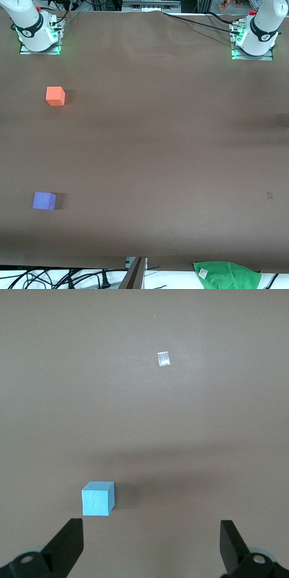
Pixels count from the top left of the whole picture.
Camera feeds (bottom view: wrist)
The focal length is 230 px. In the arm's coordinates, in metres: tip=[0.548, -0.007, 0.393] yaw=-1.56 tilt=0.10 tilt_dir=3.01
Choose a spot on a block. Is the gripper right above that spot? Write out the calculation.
Block: at (98, 498)
Spot straight below the gripper: (165, 431)
Offset right in the image ≈ -0.152 m
Offset up in the image ≈ -0.138 m
Image right, in the arm's axes = (cos(yaw), sin(yaw)) = (cos(-1.56), sin(-1.56)) = (0.011, -1.000)
Image up, in the arm's axes = (-sin(yaw), cos(yaw)) = (1.000, 0.011)
Move = offset right × image right + offset up × image up = -0.152 × (0.011, -1.000) + (-0.138) × (1.000, 0.011) = (-0.140, 0.150) m
Target = tip + move = (0.548, -0.007) + (-0.140, 0.150) = (0.408, 0.143) m
Length of the move = √((-0.140)² + 0.150²) = 0.205 m
Lined up (within 0.02 m)? 0.205 ≥ 0.02, so no
